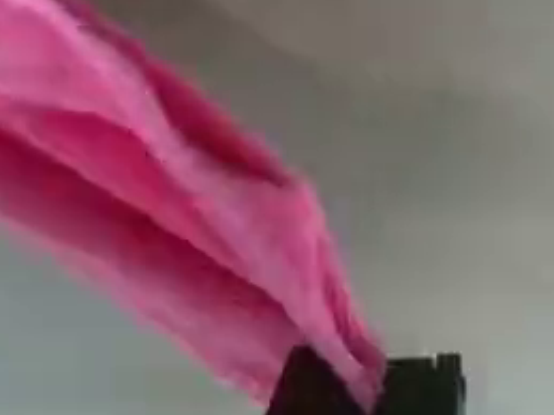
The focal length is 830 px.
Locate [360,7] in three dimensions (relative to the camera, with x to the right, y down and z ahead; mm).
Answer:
(20, -49, 201)

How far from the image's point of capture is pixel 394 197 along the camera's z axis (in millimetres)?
240

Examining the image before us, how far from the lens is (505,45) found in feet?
0.69

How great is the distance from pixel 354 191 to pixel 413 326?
0.06 metres

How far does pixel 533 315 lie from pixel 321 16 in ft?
0.44

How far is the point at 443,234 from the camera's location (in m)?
0.25

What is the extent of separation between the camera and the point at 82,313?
26.1cm

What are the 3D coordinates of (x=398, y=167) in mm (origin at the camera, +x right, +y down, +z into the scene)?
(35, -11, 233)

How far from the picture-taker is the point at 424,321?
0.27 metres

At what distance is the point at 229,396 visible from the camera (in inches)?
11.37

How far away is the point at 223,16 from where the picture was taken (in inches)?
7.95

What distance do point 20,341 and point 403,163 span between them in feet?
0.41

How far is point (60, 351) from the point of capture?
270mm

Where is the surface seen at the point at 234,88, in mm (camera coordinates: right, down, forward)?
(-10, -30, 215)

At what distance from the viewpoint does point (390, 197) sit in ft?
0.79
